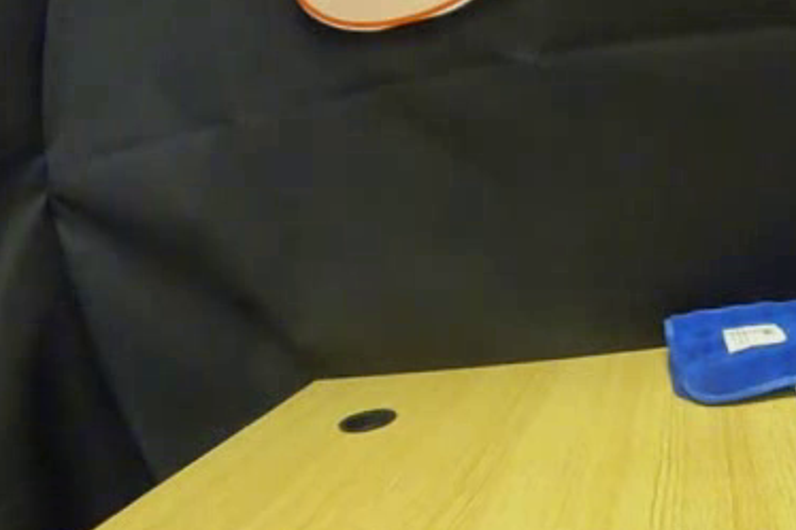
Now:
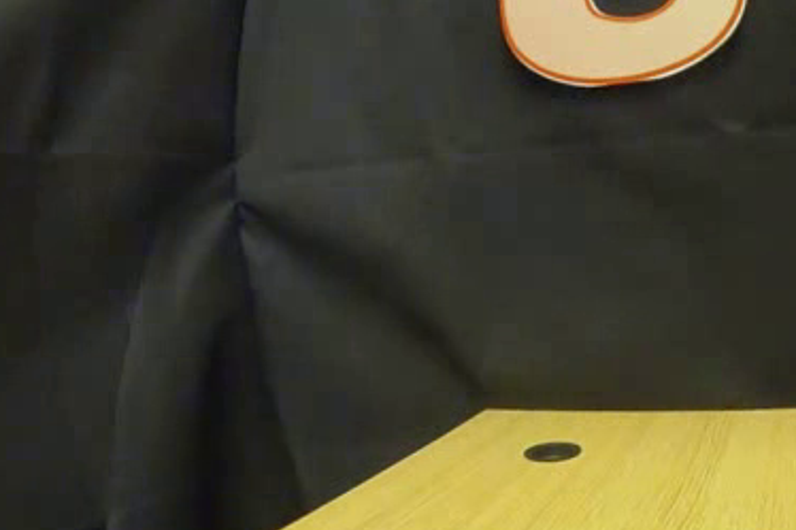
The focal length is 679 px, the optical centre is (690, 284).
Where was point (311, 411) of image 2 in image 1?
[145, 400]
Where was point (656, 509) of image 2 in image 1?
[455, 476]
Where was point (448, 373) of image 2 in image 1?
[271, 346]
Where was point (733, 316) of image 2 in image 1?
[543, 259]
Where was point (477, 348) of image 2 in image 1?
[294, 316]
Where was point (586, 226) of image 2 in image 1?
[382, 178]
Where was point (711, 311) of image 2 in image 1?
[521, 257]
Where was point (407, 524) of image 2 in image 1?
[212, 511]
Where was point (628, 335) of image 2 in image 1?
[440, 289]
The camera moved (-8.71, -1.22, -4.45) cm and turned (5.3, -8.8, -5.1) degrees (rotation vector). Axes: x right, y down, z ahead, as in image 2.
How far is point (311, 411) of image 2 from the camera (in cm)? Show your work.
Same point in image 1: (145, 400)
Lens distortion: too large to triangulate
Depth by eye ≈ 72.5 cm
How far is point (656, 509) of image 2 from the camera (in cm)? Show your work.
Same point in image 1: (455, 476)
Lens distortion: too large to triangulate
Depth by eye ≈ 49.3 cm
